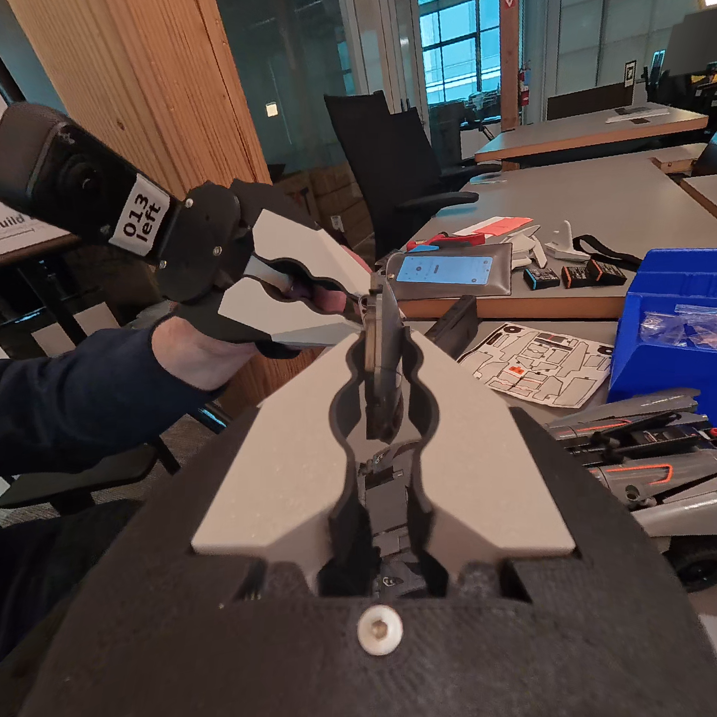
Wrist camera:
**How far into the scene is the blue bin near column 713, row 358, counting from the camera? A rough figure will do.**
248 millimeters

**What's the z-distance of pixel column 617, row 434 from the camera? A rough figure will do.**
243 millimeters

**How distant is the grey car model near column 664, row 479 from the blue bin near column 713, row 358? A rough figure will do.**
103 millimeters

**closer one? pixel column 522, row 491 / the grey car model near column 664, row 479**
Pixel column 522, row 491

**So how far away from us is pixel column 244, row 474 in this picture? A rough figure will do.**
77 millimeters

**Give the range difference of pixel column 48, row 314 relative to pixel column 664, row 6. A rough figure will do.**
-2461 millimeters

